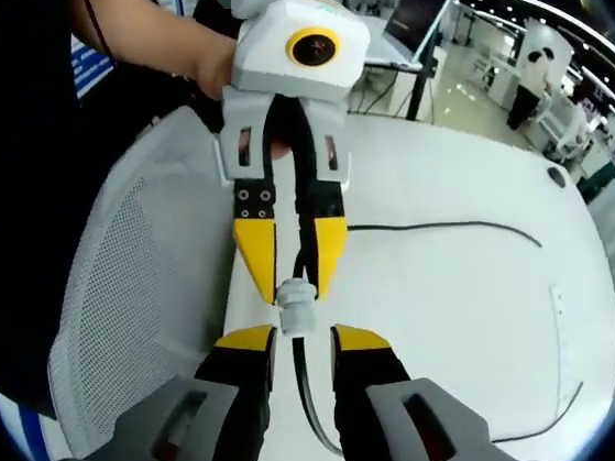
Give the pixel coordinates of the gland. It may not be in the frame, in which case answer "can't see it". (295,307)
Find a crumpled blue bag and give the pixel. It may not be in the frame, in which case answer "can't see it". can't see it
